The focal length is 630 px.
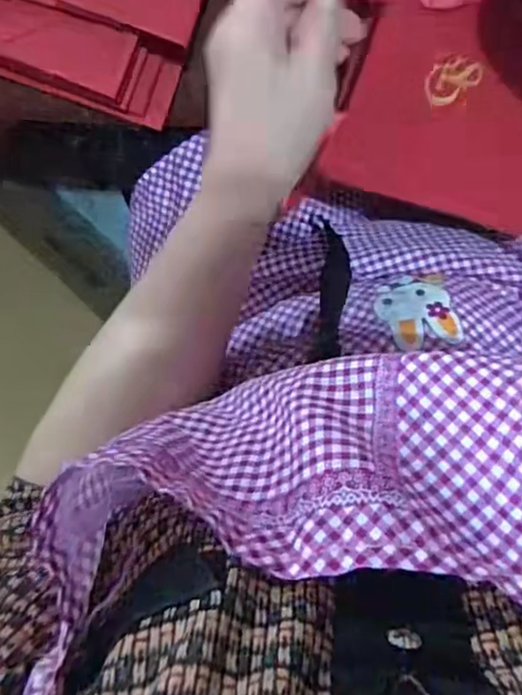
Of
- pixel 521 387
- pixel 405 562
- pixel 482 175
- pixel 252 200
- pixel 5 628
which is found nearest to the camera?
pixel 405 562

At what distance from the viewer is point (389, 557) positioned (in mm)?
194

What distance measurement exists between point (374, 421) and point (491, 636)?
0.08 meters

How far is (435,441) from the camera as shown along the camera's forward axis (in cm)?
23.0

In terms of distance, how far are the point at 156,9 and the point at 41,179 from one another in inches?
24.51

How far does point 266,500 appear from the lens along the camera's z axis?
0.786ft

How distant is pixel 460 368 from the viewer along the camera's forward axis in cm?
23.9

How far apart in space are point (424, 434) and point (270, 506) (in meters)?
0.06

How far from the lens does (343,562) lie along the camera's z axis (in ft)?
0.65

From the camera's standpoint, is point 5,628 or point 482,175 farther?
point 482,175

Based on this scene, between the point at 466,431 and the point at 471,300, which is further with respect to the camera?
the point at 471,300

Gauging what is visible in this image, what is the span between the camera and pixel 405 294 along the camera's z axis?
14.18 inches

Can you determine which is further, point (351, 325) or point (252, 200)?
point (351, 325)

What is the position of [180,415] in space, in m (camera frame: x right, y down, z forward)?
(-0.036, 0.029, 0.299)

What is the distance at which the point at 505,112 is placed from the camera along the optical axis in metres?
0.32

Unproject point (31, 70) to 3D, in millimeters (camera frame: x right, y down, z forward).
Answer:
(-126, -153, 333)

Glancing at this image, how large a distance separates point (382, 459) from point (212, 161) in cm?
15.1

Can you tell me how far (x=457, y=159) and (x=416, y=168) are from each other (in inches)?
0.95

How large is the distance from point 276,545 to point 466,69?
0.25m

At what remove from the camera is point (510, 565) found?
0.20 meters

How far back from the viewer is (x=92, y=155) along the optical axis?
81.0cm

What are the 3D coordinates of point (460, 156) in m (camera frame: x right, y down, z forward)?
(0.114, -0.109, 0.338)

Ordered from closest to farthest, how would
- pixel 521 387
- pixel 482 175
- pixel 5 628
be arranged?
pixel 521 387
pixel 5 628
pixel 482 175
